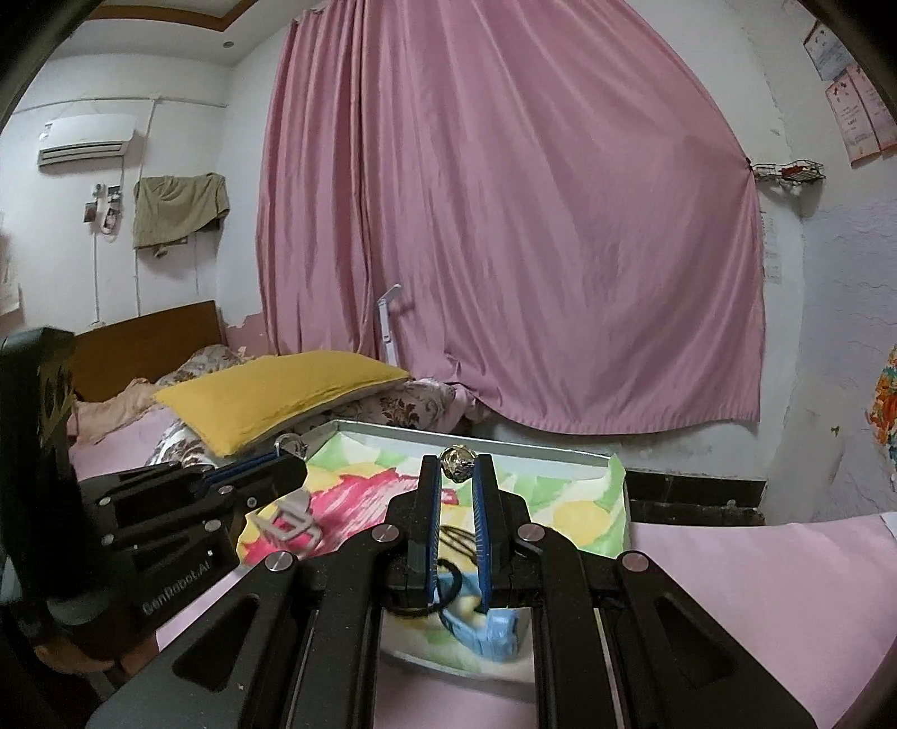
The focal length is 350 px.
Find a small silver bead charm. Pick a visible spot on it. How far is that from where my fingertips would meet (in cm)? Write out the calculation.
Where the fingertips would meet: pixel (453, 473), depth ~ 12.9 cm
Small silver bead charm: pixel (458, 463), depth ~ 12.6 cm
Forward = object depth - fingertip depth = 12.6 - 12.9 = -0.3 cm
Right of the fingertips ~ 0.2 cm
Down from the fingertips ~ -0.5 cm
Distance = sqrt(forward**2 + right**2 + down**2) = sqrt((-0.3)**2 + 0.2**2 + (-0.5)**2) = 0.6 cm
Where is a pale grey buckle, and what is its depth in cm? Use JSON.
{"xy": [289, 519], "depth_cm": 24.8}
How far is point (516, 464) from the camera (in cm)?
35.9
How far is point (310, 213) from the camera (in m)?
1.528
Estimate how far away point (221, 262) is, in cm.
208.9
